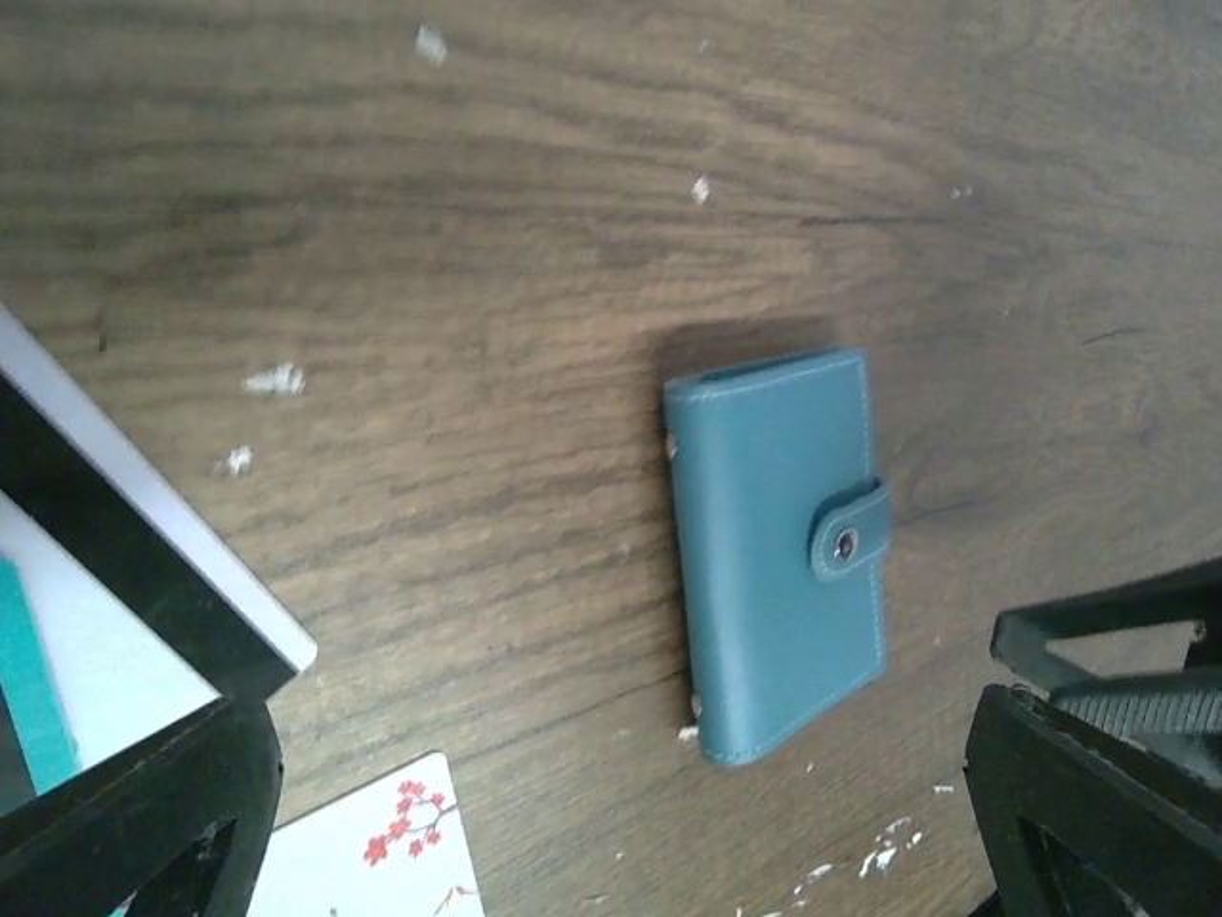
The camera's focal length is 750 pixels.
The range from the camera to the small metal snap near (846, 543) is 8.4 in.
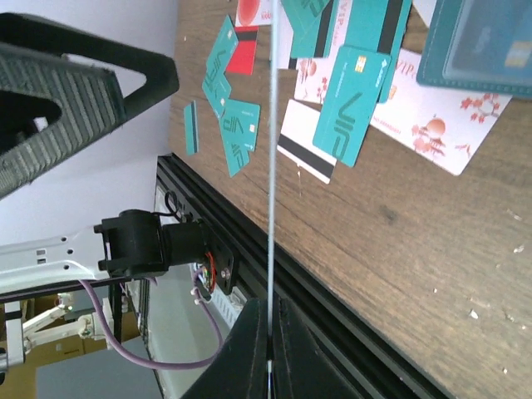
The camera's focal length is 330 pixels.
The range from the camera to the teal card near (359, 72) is 9.8 in.
